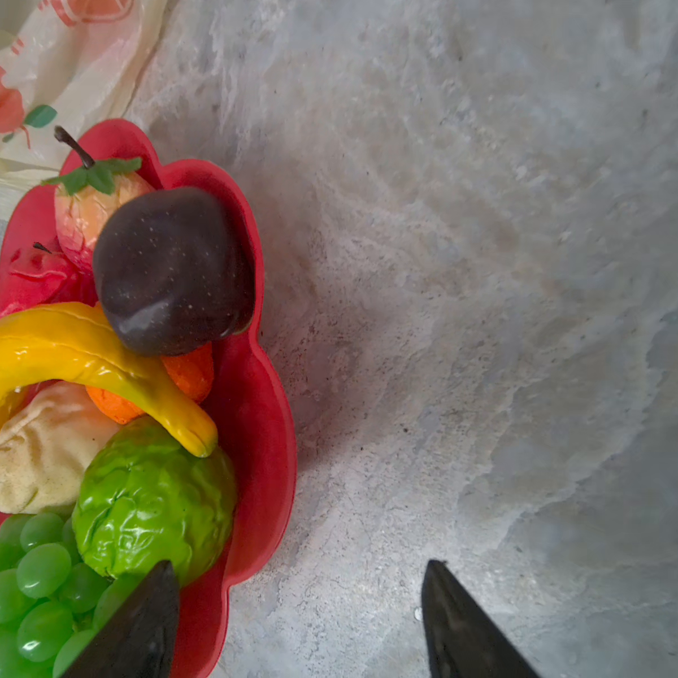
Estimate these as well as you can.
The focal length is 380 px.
Looking at the orange at (189, 368), you'd find the gripper off to the right in this shot.
The answer for where the red flower-shaped plastic dish at (121, 139) is vertically in the image relative to the orange at (189, 368) is up.
Horizontal centring requires the red flower-shaped plastic dish at (121, 139) to move toward the right.
